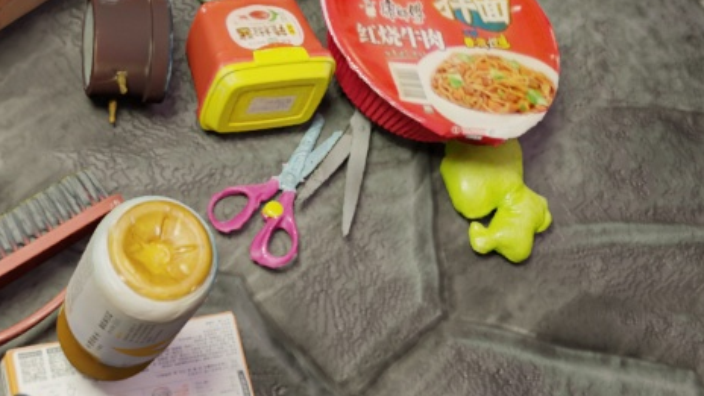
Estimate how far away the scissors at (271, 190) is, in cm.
98.3
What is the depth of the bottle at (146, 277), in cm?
78.4
